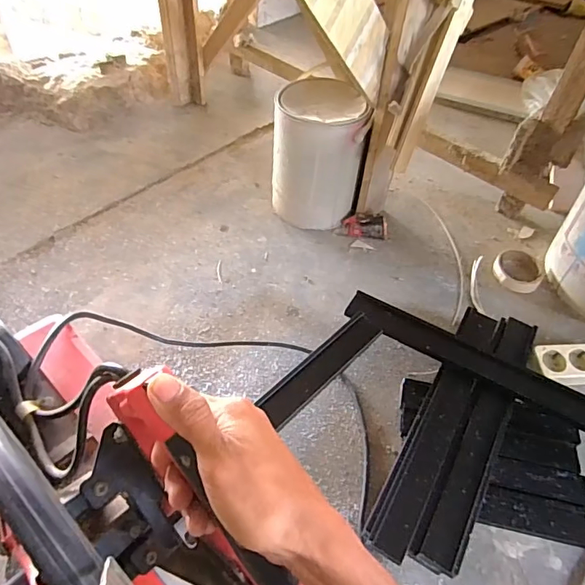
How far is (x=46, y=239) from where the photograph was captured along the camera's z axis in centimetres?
89.7

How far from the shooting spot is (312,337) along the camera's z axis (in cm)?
79.9

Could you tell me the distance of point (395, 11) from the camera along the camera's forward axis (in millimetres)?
691

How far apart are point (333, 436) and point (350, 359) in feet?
0.379

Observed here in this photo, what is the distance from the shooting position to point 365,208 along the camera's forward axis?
95.5 centimetres

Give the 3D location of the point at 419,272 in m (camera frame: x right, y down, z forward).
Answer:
(0.240, -0.038, 0.909)

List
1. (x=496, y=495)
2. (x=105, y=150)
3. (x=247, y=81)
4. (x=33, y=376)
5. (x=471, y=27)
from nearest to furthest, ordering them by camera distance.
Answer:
(x=33, y=376)
(x=496, y=495)
(x=105, y=150)
(x=247, y=81)
(x=471, y=27)

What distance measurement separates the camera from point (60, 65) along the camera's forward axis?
114.7 centimetres

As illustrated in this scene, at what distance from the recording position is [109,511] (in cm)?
36.5

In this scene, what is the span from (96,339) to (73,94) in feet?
2.133

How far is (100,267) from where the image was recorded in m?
0.869

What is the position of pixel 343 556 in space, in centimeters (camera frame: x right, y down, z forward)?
(2.9, 14.7, 26.9)

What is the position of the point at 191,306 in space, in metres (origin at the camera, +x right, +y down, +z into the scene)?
(-0.173, 0.024, 0.826)

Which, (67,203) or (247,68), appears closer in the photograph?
(67,203)

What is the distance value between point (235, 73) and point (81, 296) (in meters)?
0.818

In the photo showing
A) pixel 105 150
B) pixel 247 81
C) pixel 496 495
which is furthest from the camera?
pixel 247 81

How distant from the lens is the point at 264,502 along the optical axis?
0.864 feet

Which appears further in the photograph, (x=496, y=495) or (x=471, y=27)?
(x=471, y=27)

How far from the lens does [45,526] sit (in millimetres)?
269

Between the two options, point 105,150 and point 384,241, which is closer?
point 384,241

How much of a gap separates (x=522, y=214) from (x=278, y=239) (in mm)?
526

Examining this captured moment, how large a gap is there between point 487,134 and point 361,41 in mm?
631

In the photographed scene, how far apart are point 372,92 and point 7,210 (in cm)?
71.7
